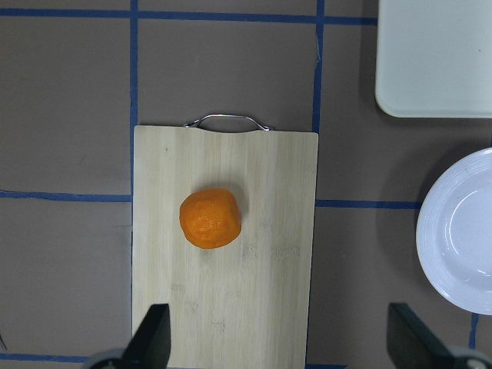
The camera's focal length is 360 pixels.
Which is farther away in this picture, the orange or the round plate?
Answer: the round plate
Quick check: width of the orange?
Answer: roughly 7.1 cm
